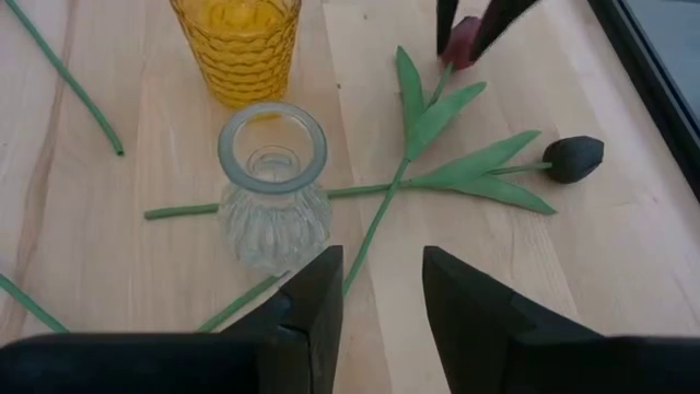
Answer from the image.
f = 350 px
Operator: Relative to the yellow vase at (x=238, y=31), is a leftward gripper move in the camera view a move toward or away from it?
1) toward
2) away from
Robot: 1
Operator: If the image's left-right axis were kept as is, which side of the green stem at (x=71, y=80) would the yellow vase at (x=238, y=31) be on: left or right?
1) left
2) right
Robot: 2
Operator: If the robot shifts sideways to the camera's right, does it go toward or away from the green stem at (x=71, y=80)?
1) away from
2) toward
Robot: 1
